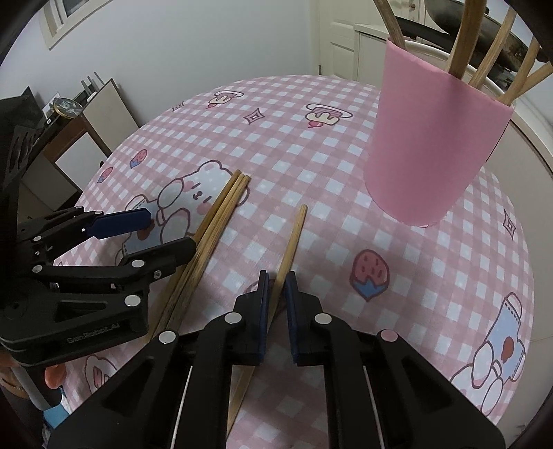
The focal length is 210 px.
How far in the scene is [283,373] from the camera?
10.0cm

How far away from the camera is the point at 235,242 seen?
0.474ft

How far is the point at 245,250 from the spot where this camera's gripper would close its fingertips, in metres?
0.031

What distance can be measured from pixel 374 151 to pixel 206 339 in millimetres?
144

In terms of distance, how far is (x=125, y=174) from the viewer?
0.680ft

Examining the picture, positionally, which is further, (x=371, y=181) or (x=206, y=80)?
(x=206, y=80)

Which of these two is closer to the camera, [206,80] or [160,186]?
[160,186]

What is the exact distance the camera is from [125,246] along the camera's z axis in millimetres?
156

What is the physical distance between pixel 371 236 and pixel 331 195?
42 millimetres

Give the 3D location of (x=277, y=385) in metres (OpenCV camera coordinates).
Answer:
(0.001, 0.091, 0.096)

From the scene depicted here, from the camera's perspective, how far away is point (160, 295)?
0.131m

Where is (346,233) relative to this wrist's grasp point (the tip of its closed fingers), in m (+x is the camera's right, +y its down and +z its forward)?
(0.046, -0.031, 0.008)

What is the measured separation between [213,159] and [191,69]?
1.377 m

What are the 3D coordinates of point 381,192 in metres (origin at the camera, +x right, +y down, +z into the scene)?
(0.074, -0.023, 0.135)

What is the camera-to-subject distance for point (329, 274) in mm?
126

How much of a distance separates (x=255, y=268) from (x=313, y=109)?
18.5 cm

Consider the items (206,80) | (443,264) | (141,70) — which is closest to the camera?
(443,264)

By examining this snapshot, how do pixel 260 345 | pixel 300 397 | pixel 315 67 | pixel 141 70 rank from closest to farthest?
pixel 260 345 → pixel 300 397 → pixel 141 70 → pixel 315 67

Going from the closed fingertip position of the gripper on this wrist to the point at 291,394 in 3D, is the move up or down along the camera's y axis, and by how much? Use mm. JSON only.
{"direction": "down", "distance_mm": 59}

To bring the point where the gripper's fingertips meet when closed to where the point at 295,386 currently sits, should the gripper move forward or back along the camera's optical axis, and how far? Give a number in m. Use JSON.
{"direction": "back", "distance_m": 0.034}

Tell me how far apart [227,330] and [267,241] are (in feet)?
0.254

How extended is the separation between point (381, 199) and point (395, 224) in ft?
0.067

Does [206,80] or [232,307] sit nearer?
[232,307]

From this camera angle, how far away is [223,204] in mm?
157

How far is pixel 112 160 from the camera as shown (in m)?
0.234

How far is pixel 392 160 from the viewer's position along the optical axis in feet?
0.360

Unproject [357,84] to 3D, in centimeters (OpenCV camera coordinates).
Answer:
(11.7, -20.2, 24.1)
